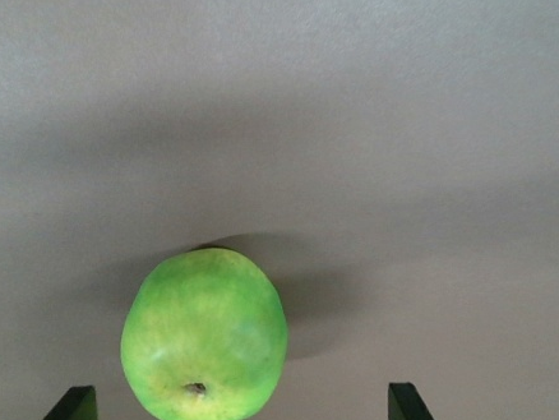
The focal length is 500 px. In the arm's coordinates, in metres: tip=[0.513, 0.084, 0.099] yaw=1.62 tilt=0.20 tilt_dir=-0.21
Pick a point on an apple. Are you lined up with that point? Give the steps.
Apple: at (203, 341)
Going straight down, the gripper lands at: (255, 315)
Gap right in the image ≈ -0.020 m
Gap up in the image ≈ -0.004 m
Image right, in the arm's axes = (cos(yaw), sin(yaw)) = (cos(1.62), sin(1.62)) = (-0.049, 0.999)
Image up, in the arm's axes = (-sin(yaw), cos(yaw)) = (-0.999, -0.049)
Move = gap right × image right + gap up × image up = -0.020 × (-0.049, 0.999) + (-0.004) × (-0.999, -0.049) = (0.005, -0.020) m
Goal = tip + move = (0.513, 0.084) + (0.005, -0.020) = (0.518, 0.064) m
Distance to move = √(0.005² + (-0.020)²) = 0.021 m
Lined up (within 0.02 m)? 0.021 ≥ 0.02, so no
